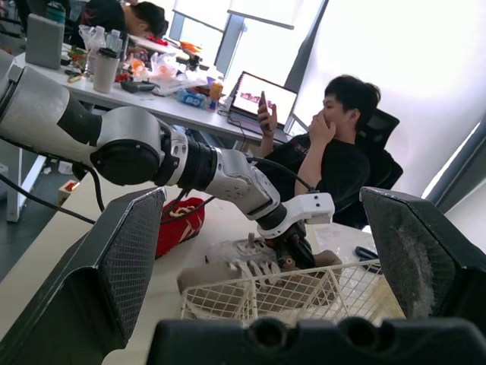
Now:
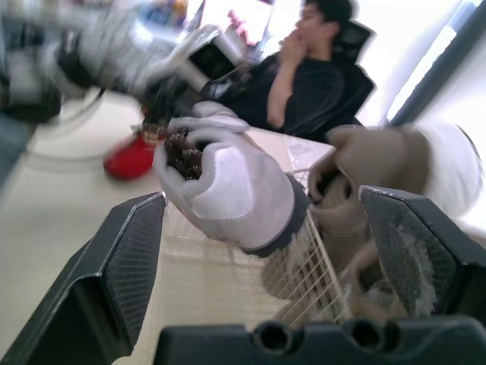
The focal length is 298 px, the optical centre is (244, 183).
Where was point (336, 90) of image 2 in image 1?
[363, 173]
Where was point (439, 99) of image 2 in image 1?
[474, 187]
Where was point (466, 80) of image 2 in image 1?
out of view
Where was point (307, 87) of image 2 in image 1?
[334, 169]
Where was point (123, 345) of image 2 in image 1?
on the gripper
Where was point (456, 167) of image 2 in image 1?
out of view
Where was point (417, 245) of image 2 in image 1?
on the gripper
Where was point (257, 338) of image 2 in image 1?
on the gripper
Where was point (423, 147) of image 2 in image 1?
out of view
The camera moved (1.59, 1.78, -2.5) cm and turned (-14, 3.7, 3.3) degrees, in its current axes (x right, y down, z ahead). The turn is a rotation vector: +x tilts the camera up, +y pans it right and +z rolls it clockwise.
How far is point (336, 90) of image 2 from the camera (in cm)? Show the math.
In image 1: (363, 173)
Lens distortion: small
Corrected for the turn = (363, 173) rotated by (14, -3.7, -3.3) degrees = (343, 93)
Parallax in x = 343 − 336 = 7 px, too small to triangulate
Depth by eye ≈ 100.6 cm
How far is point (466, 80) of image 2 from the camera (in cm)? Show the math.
In image 1: out of view, so can't triangulate
Depth by eye ≈ 91.9 cm
